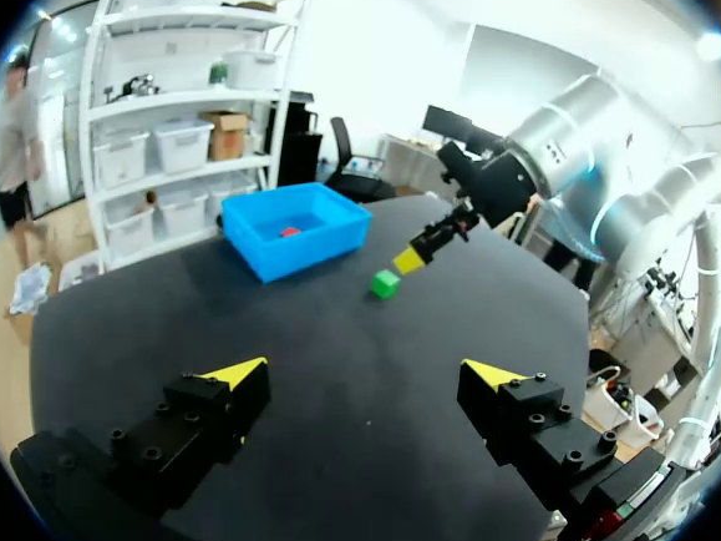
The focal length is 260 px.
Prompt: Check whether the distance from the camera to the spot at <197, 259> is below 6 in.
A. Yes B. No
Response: B. No

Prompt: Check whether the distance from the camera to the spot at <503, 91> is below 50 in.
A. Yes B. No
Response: B. No

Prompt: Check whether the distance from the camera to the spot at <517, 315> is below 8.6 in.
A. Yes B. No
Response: B. No

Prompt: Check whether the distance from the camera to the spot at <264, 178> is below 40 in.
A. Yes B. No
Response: B. No

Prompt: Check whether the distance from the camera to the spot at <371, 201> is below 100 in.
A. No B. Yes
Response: B. Yes

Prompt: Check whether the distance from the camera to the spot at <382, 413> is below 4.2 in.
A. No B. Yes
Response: A. No

